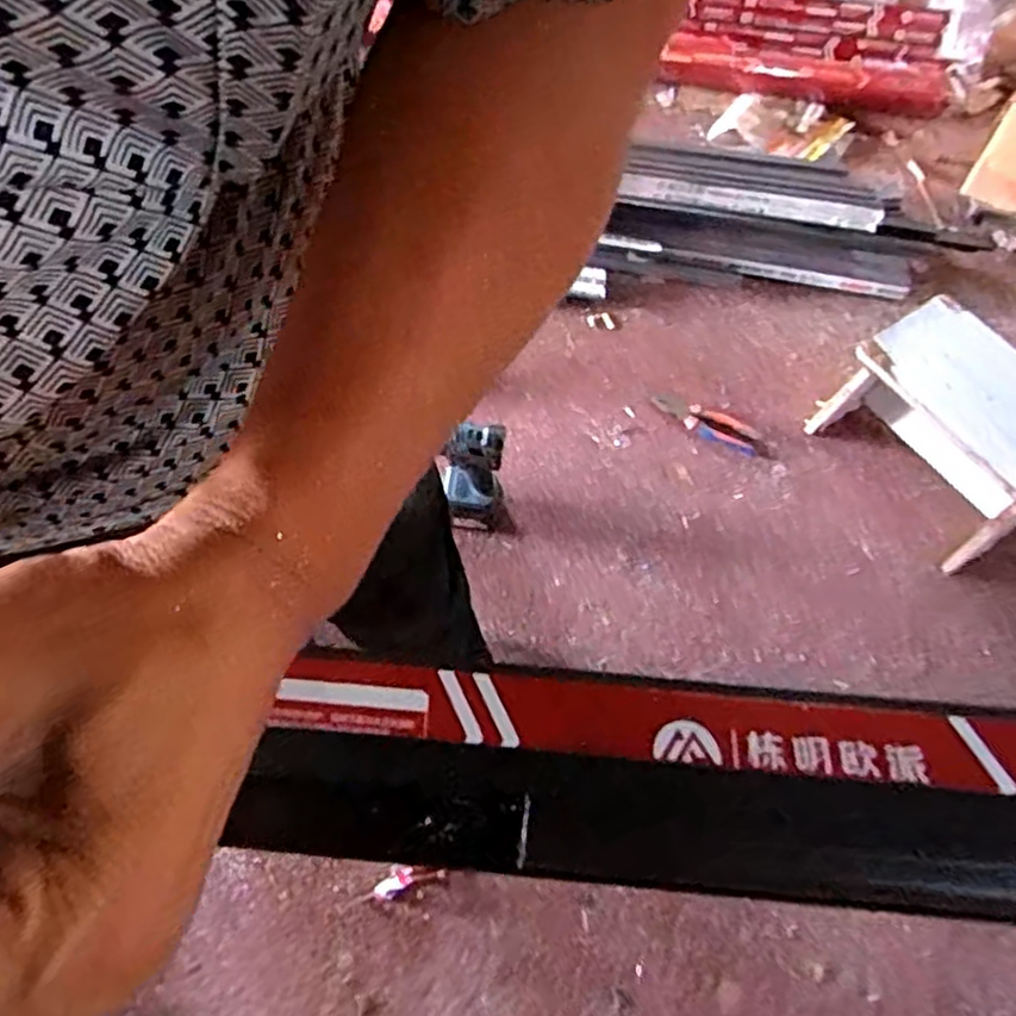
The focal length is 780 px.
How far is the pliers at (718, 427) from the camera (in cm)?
136.2
